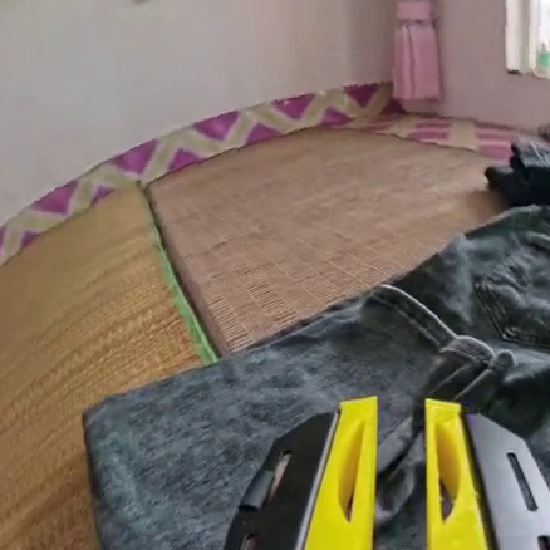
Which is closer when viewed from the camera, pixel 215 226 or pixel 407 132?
pixel 215 226

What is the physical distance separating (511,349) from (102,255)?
119.1cm

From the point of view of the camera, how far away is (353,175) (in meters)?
1.197

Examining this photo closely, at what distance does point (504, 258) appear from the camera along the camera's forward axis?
50.3cm

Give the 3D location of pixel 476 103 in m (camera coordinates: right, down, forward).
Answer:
(1.136, -1.197, 1.971)

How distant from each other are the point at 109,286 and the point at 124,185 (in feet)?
4.864

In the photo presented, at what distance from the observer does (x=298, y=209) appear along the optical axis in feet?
3.275

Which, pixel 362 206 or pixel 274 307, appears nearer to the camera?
pixel 274 307

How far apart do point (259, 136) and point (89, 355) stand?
2.016 metres

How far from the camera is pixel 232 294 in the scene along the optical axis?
0.673m

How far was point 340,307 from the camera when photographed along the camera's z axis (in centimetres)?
52.1

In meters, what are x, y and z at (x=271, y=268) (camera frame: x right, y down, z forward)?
(-0.006, -0.014, 0.723)

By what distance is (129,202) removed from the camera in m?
1.742

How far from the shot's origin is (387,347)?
0.392 meters

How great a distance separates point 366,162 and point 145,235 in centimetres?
79.9

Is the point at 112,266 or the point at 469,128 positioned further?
the point at 469,128

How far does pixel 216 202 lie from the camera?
1.266 meters
